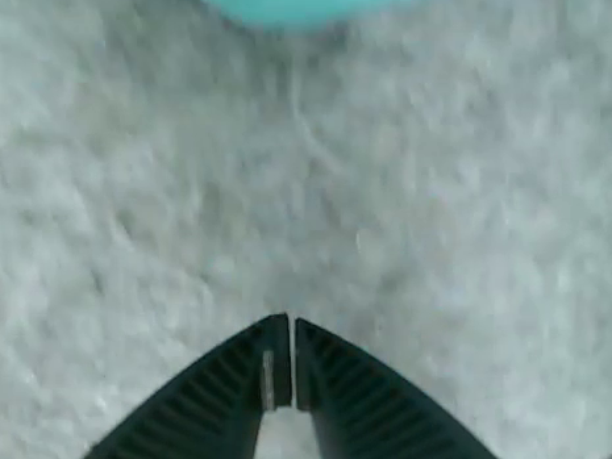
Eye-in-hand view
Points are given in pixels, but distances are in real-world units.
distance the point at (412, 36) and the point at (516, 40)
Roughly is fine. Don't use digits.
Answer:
twenty-seven millimetres
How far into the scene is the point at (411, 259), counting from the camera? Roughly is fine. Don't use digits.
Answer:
one hundred eighty-eight millimetres
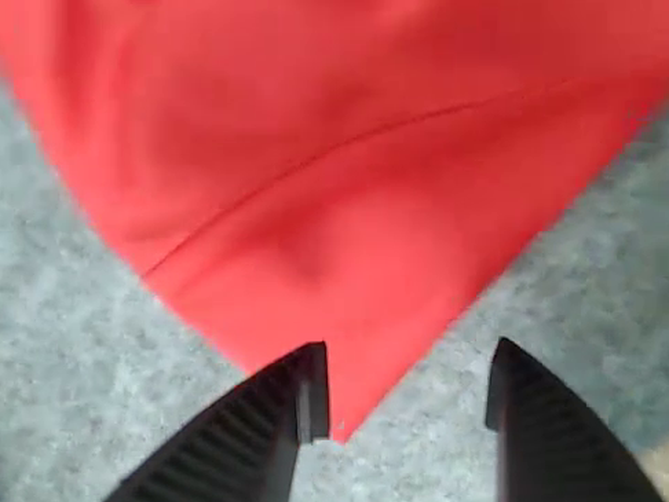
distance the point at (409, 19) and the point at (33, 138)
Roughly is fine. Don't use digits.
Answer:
ninety millimetres
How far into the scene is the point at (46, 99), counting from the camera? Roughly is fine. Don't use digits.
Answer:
one hundred forty-four millimetres
